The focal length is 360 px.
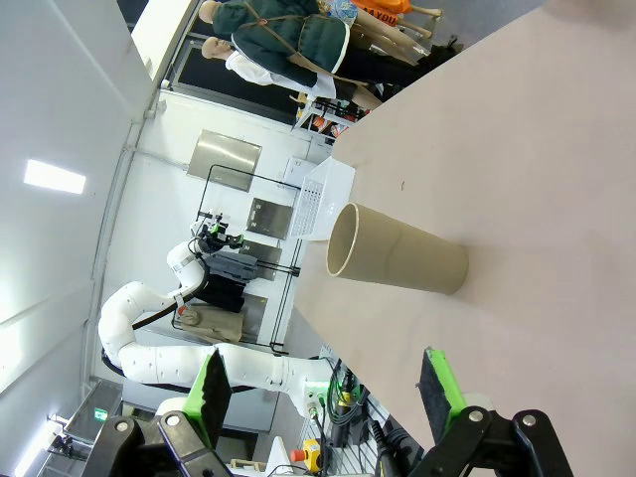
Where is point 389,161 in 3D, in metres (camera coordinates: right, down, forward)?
(0.142, -0.189, 0.722)

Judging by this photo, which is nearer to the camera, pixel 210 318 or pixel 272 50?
pixel 272 50

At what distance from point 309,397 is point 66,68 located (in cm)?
259.1

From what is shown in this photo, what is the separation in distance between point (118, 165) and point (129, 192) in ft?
1.251

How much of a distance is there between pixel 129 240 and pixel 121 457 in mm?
4398

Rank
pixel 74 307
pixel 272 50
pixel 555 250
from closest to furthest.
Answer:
pixel 555 250 → pixel 272 50 → pixel 74 307

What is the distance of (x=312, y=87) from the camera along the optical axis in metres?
2.269

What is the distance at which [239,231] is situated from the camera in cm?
422.4

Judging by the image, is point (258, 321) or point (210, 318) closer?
point (210, 318)

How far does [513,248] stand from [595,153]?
0.448ft

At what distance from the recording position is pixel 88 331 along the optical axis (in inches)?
146.97

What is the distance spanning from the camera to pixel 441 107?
0.555 meters

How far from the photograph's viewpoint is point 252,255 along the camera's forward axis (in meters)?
4.273

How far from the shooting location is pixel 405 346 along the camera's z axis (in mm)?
502

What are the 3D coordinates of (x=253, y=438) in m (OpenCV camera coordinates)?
(-1.038, 2.899, 5.053)

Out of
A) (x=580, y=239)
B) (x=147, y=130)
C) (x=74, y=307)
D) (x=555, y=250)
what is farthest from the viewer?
(x=147, y=130)

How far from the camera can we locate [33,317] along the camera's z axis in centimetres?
228.1

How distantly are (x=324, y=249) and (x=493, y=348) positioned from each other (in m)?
0.697

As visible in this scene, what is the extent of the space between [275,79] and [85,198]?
7.251ft

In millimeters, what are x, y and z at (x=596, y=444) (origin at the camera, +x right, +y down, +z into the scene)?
(215, 149, 190)

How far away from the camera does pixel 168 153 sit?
3.906 meters

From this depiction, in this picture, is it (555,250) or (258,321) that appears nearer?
(555,250)

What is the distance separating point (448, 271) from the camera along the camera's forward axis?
407mm
